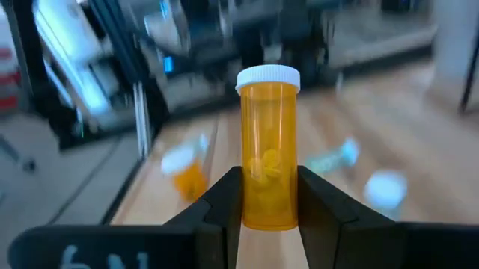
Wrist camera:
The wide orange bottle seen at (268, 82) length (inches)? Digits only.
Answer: 2.5
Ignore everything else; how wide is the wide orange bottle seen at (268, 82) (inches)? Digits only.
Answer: 0.8
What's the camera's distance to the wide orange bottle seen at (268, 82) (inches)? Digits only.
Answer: 3.7
